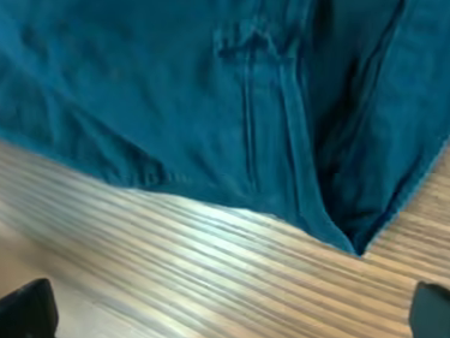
The sideways and vertical offset from the gripper's axis to the garment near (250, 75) is 0.003 meters right and 0.038 meters up.
The gripper's remaining advance to be level with the garment is 0.076 meters.
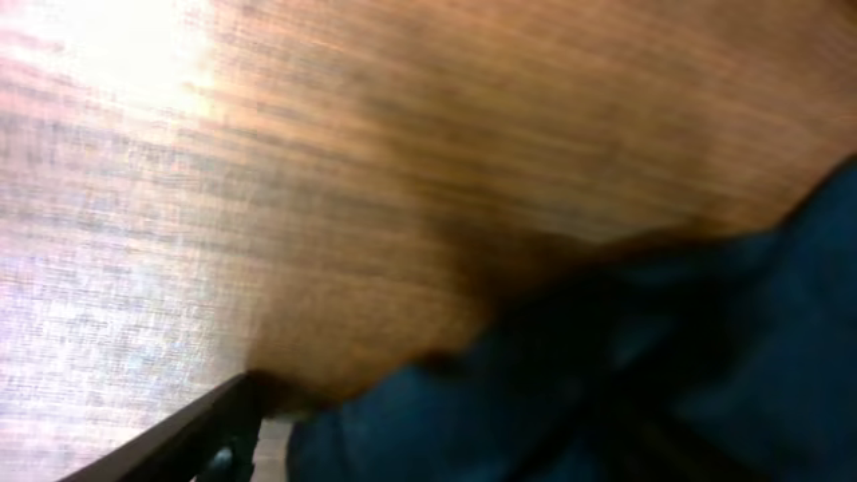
The sideways and vertical offset from the gripper's axis to the navy cloth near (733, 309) is 0.078 meters right and 0.009 meters up.
The gripper's remaining advance to be level with the navy cloth is 0.020 meters.
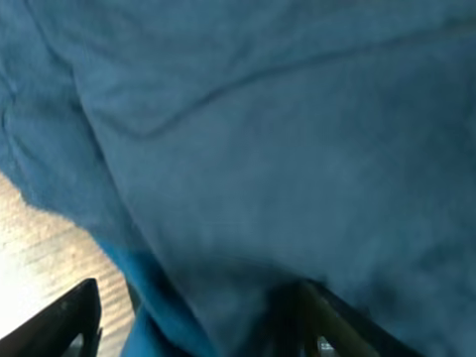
The sideways and vertical offset from the gripper's axis to the garment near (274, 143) is 0.020 meters right and 0.041 meters up.
The gripper's remaining advance to be level with the garment is 0.019 meters.
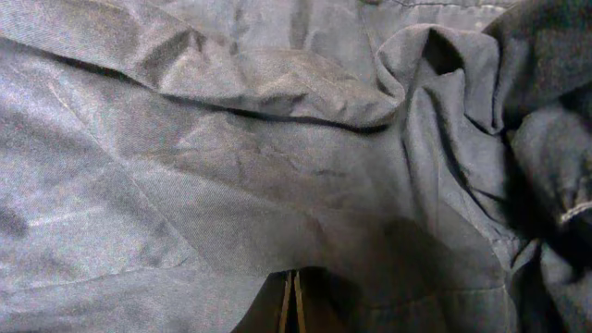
The sideways and vertical offset from the gripper's axis to the garment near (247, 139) is 0.021 meters left and 0.025 meters up.
The gripper's remaining advance to be level with the garment is 0.055 meters.
